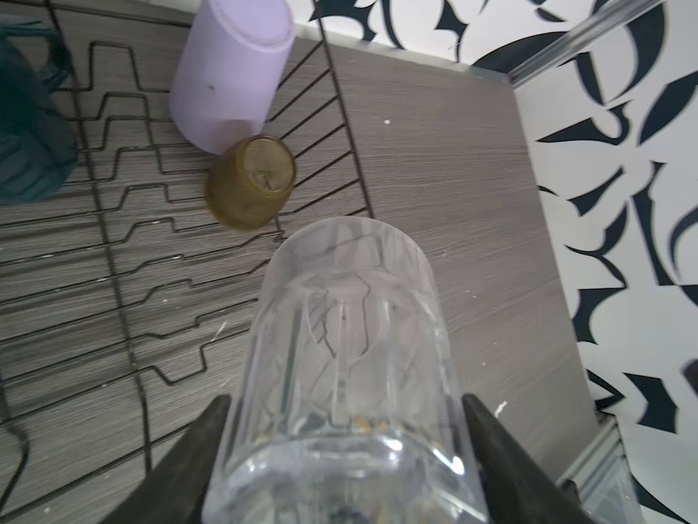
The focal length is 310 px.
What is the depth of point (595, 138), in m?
0.65
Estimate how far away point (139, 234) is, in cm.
27.9
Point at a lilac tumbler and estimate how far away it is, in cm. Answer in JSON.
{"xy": [241, 38], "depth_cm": 19.7}
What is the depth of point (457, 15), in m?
0.51
